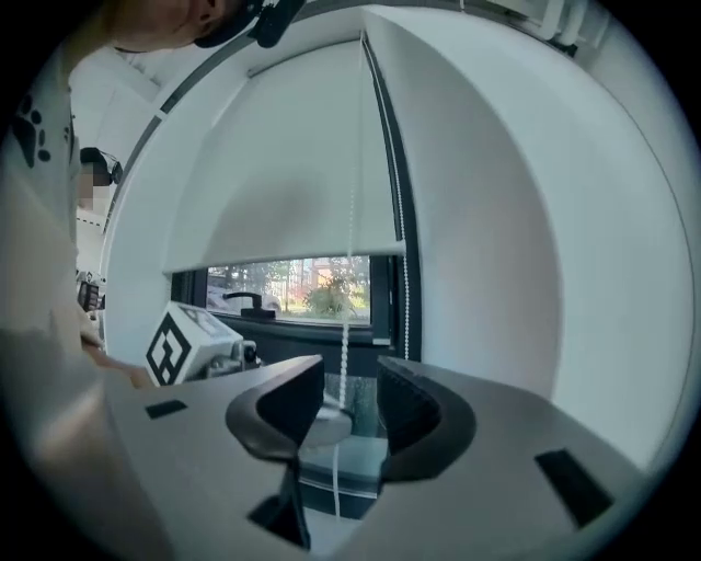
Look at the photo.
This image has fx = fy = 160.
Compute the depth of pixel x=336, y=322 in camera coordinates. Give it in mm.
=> 355 mm.
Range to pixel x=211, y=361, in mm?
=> 117 mm.
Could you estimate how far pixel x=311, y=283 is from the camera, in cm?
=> 39.6 cm.
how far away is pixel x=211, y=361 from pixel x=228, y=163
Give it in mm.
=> 554 mm.
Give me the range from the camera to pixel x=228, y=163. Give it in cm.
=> 37.5 cm.
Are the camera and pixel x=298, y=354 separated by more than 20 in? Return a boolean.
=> False
